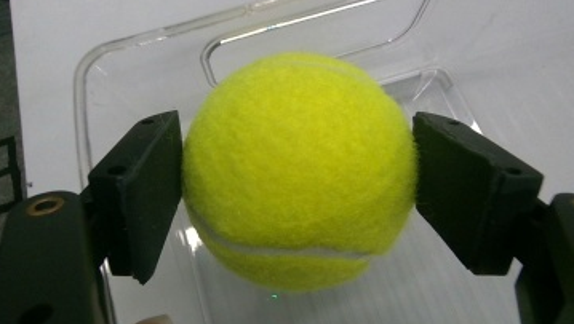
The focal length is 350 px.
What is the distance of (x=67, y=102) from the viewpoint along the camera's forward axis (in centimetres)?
18.8

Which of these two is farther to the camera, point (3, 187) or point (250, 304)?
point (3, 187)

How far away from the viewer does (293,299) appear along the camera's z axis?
149 mm

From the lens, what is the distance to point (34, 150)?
0.18 m

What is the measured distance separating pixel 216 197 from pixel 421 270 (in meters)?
0.11

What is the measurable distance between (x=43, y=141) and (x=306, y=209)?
178 millimetres

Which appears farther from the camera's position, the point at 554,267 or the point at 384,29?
the point at 384,29

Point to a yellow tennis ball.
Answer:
[299,168]

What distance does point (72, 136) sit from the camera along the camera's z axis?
0.18 m

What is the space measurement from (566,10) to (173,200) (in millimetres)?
233

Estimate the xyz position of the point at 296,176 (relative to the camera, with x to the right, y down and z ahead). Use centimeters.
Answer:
(0.2, 0.3, 6.6)

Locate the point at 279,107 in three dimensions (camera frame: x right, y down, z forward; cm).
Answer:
(-0.2, -1.1, 6.8)

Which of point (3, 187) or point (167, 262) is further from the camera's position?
point (3, 187)

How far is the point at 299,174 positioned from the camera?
2.59 inches

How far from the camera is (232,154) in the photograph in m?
0.07

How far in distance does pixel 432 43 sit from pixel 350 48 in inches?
1.73

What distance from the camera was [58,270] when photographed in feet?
0.17

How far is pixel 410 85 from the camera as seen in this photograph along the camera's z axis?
7.16 inches
